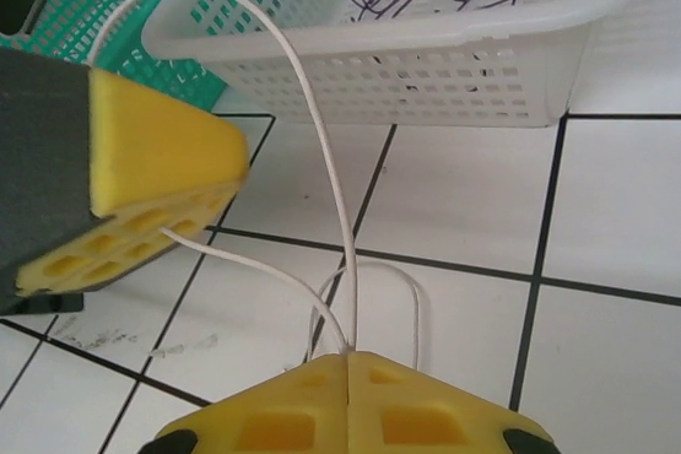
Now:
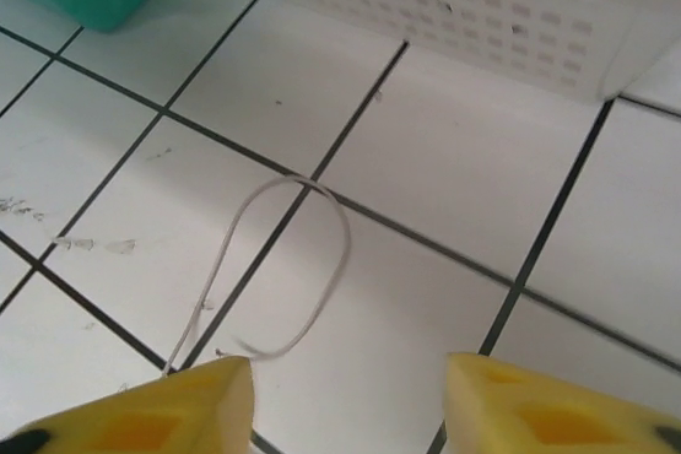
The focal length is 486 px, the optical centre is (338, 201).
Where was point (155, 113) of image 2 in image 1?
[210, 233]
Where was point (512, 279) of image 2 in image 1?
[530, 274]
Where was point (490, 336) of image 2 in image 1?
[527, 321]
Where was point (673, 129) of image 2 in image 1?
[617, 127]
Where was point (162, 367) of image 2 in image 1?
hidden
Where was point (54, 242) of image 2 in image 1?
[150, 355]
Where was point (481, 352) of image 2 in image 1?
[523, 338]
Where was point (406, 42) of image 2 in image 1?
[394, 124]
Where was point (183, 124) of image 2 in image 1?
[235, 234]
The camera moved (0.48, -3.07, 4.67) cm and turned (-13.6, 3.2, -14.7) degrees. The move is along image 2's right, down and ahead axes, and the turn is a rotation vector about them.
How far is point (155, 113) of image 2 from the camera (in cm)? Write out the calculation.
Match in image 1: (210, 233)
Lens distortion: small
Without the rotation = (210, 233) rotated by (13.6, -3.2, 14.7) degrees = (189, 79)
Shift in x = 189 − 155 = 34 px
Pixels from centre = 189 − 338 = -149 px
Depth = (focal length × move right − pixels from centre × move ahead) ÷ shift = (486 × 0.48 − (-149) × 4.67) ÷ 34 = (233.28 − (-695.83)) ÷ 34 = 929.11 ÷ 34 = 27.3 cm
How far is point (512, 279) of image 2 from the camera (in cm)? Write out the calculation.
Match in image 1: (530, 274)
Lens distortion: small
Without the rotation = (530, 274) rotated by (13.6, -3.2, 14.7) degrees = (487, 200)
Shift in y = 200 − 279 = -79 px
Pixels from centre = 200 − 201 = -1 px
Depth = (focal length × move down − pixels from centre × move ahead) ÷ shift = (486 × (-3.07) − (-1) × 4.67) ÷ (-79) = (-1492.02 − (-4.67)) ÷ (-79) = -1487.35 ÷ (-79) = 18.8 cm
